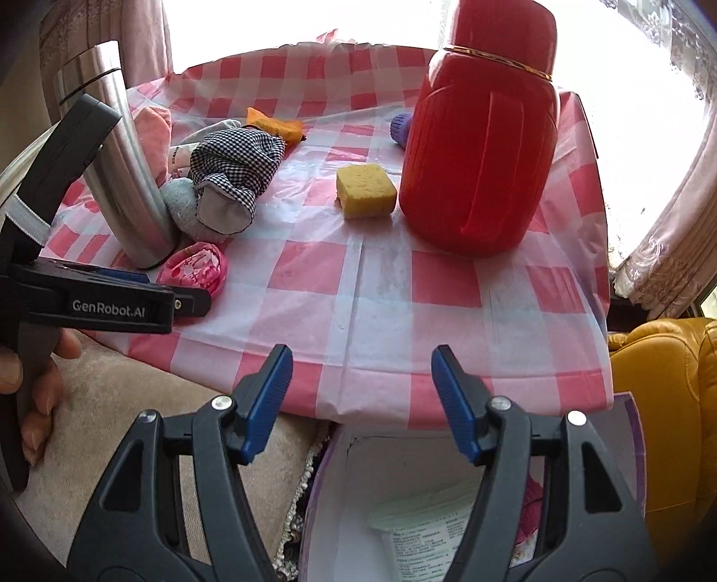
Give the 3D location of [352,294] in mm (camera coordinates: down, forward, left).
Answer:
(11, 202, 8)

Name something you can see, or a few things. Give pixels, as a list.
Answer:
- box [448,492]
- white packet [429,532]

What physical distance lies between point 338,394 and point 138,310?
11.9 cm

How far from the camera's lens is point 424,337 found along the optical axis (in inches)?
7.11

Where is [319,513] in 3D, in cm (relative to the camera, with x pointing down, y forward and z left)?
(15.3, 12.9, 2.8)

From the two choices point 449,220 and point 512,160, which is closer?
point 512,160

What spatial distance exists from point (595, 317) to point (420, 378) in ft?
0.606

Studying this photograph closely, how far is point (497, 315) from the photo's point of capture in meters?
0.192

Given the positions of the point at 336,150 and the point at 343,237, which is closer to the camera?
the point at 343,237

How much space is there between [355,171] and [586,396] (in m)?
0.292

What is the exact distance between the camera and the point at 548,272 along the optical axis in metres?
0.222

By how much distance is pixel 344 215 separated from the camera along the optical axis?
0.255m

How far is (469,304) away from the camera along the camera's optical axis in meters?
0.198

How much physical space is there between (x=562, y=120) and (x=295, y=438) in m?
0.410

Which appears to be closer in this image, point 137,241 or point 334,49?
point 137,241

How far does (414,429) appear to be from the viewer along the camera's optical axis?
0.485 feet

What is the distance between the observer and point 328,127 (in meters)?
0.437

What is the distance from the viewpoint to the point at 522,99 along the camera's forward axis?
0.127 m
